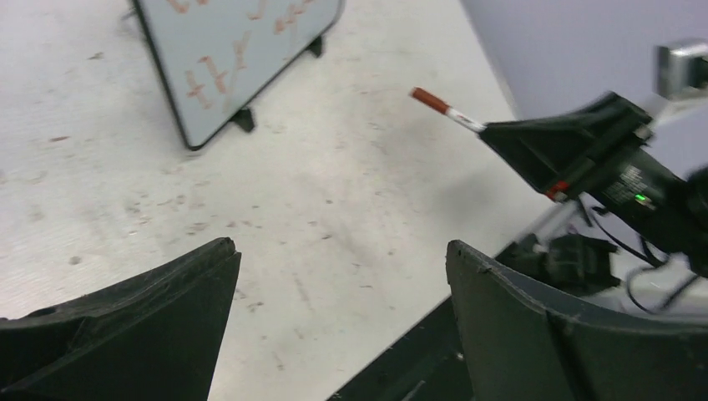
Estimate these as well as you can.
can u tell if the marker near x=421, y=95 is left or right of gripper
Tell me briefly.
Right, no doubt.
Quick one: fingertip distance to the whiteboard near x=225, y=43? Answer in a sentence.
The fingertips are 9.7 in from the whiteboard near x=225, y=43.
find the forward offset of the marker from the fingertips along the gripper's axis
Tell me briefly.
Around 9.2 in to go.
